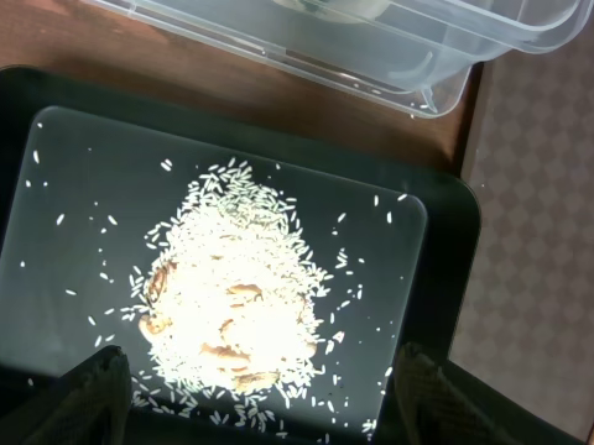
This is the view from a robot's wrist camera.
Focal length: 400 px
1. My fingers vs the black tray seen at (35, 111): how far apart, left to right?
left 12.9 centimetres
2. How far forward along the gripper's pointing direction does the black tray sit relative to the gripper's fingertips?
16.4 centimetres
3. you need to point at the black tray - up or down in your camera picture?
up
